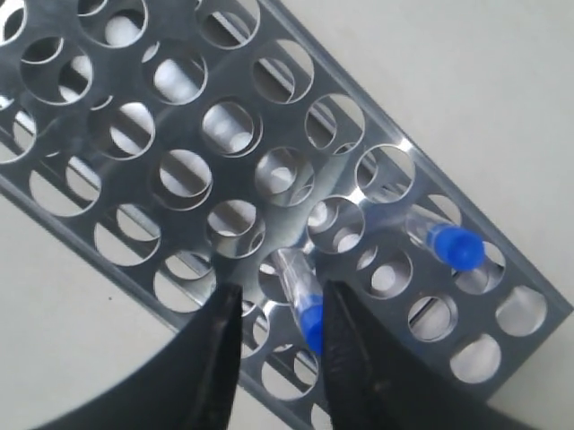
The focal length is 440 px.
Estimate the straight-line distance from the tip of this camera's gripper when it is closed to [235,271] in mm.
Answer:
45

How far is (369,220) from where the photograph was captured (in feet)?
0.54

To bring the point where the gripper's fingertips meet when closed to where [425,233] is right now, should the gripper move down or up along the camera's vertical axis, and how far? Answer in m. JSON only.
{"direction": "up", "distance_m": 0.020}

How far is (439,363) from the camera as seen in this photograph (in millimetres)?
175

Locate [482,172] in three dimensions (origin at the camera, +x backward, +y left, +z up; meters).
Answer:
(-0.259, -0.114, 0.014)

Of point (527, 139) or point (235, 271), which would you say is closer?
point (235, 271)

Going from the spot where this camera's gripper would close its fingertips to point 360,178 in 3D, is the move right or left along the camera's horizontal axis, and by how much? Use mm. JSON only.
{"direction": "right", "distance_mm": 28}

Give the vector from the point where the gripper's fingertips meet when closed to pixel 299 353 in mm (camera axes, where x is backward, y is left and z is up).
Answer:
(-53, -6, -29)

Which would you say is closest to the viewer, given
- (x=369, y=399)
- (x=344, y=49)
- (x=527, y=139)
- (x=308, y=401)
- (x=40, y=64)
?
(x=369, y=399)

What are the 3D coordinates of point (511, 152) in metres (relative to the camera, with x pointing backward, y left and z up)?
(-0.259, -0.131, 0.025)

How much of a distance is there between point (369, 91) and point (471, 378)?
0.15m

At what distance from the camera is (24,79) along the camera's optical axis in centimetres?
14.5

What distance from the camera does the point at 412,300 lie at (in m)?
0.17

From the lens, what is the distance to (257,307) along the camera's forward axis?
0.16 meters

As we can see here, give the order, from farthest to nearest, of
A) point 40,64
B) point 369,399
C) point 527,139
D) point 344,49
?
1. point 527,139
2. point 344,49
3. point 40,64
4. point 369,399

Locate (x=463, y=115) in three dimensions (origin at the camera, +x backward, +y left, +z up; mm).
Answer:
(-252, -100, 46)

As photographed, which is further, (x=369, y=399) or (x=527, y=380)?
(x=527, y=380)

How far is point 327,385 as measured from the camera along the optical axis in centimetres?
11.0

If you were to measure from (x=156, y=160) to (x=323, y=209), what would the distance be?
6.1 cm

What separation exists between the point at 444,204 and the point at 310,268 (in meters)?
0.06

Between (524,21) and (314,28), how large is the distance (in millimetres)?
119

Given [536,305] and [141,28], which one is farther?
[536,305]

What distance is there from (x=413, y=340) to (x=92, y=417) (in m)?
0.14

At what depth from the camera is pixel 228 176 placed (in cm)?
15.5

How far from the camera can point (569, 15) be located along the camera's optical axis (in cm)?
25.1

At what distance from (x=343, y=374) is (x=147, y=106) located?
10.5 centimetres

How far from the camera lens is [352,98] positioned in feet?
0.51
